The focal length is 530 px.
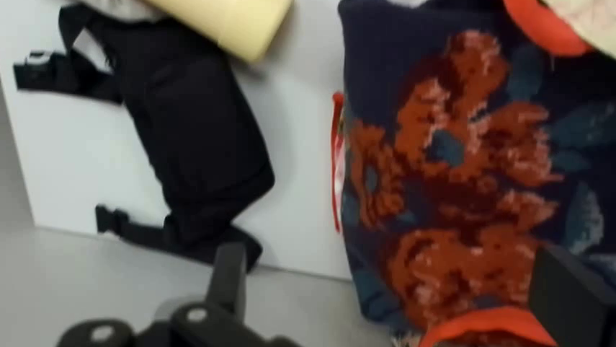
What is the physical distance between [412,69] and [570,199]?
156 mm

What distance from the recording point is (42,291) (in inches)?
26.13

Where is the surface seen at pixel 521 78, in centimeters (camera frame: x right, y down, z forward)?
(14.9, -6.6, 38.3)

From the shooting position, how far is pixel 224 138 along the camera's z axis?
648 mm

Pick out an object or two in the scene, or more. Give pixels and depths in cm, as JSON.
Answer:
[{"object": "black pouch", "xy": [193, 120], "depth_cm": 63.1}]

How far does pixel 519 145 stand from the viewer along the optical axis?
1.319 feet

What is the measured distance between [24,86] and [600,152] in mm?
695

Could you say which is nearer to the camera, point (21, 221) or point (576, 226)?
point (576, 226)

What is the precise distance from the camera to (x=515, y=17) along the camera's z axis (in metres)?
0.34

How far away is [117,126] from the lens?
0.73m

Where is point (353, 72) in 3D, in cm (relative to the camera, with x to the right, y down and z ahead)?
(3.8, -8.4, 45.2)

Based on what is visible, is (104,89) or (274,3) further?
(104,89)

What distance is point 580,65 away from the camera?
38.0 centimetres

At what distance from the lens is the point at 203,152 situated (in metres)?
0.65

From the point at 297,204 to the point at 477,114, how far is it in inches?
14.22

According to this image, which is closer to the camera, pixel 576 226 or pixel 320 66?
pixel 576 226

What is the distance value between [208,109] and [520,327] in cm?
40.8

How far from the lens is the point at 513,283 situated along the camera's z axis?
0.44 m
